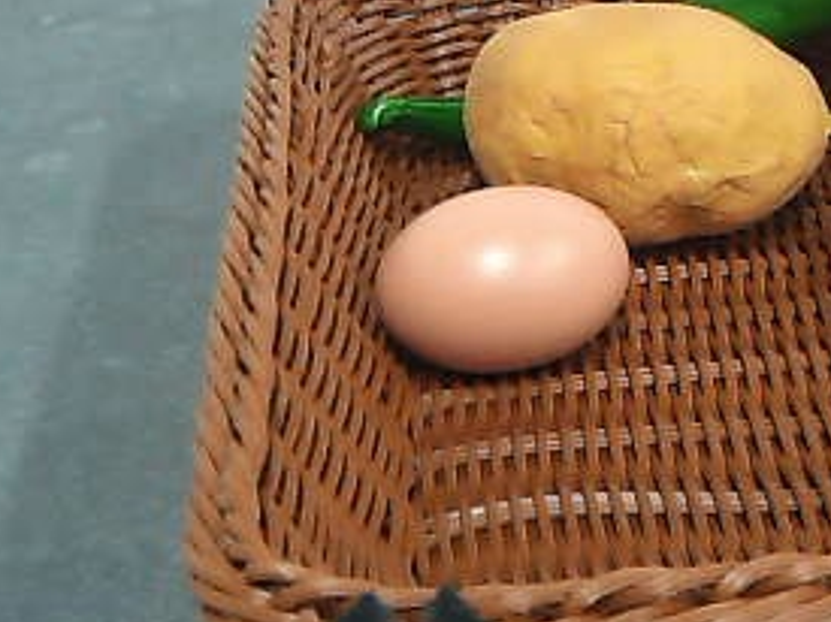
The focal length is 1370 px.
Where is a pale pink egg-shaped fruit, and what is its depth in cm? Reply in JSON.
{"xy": [497, 279], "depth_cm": 30.7}
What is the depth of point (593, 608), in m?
0.20
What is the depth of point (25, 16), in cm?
60.3
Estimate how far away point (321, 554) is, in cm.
24.5
